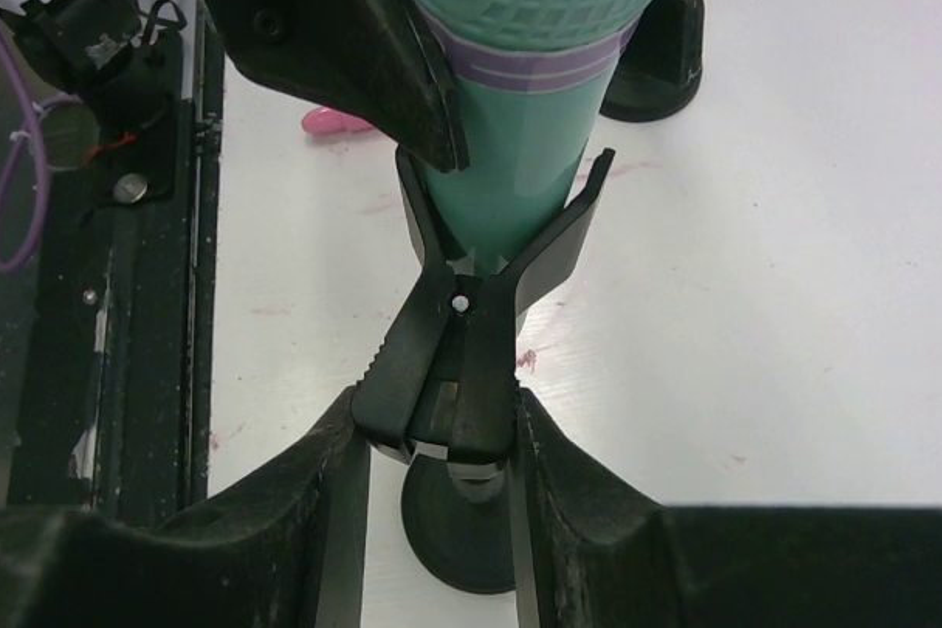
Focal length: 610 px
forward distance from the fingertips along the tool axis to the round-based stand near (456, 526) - 2.7 in
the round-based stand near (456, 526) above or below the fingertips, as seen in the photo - below
